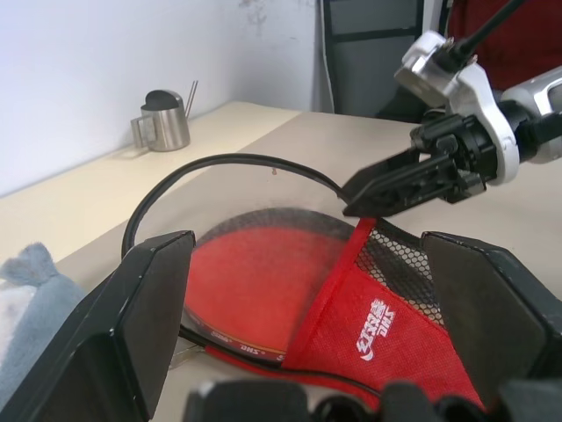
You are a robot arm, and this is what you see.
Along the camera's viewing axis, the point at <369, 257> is 24 cm out.
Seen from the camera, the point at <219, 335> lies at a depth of 22 cm.
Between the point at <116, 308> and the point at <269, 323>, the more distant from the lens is the point at <269, 323>.
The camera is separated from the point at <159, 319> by 7 cm.
